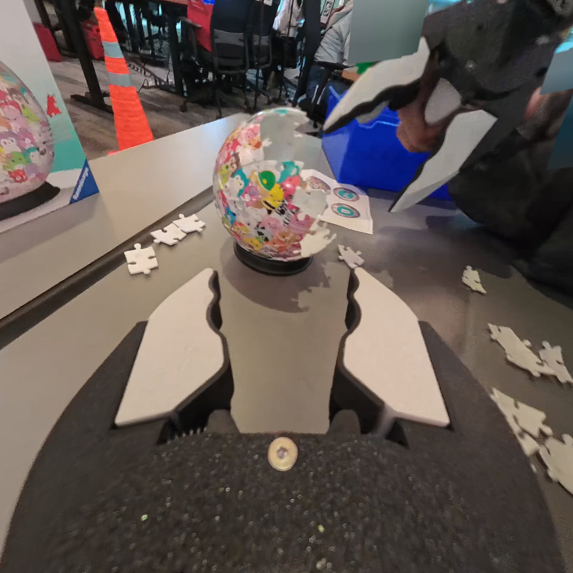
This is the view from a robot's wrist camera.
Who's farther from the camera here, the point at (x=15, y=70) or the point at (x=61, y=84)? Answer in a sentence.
Seen from the camera, of the point at (x=15, y=70) and the point at (x=61, y=84) the further one is the point at (x=61, y=84).
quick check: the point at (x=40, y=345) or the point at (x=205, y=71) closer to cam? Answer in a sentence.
Comparing the point at (x=40, y=345) with the point at (x=205, y=71), the nearer to the camera is the point at (x=40, y=345).
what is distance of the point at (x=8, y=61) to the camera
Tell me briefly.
The scene depth at the point at (x=8, y=61) is 18 cm.
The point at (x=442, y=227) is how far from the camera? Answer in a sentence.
The point at (x=442, y=227) has a depth from the camera of 39 cm.
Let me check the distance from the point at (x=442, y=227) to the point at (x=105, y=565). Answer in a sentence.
The point at (x=442, y=227) and the point at (x=105, y=565) are 47 cm apart.
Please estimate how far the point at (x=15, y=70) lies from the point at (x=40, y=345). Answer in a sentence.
Measured point to point, the point at (x=15, y=70) and the point at (x=40, y=345) are 22 cm apart.
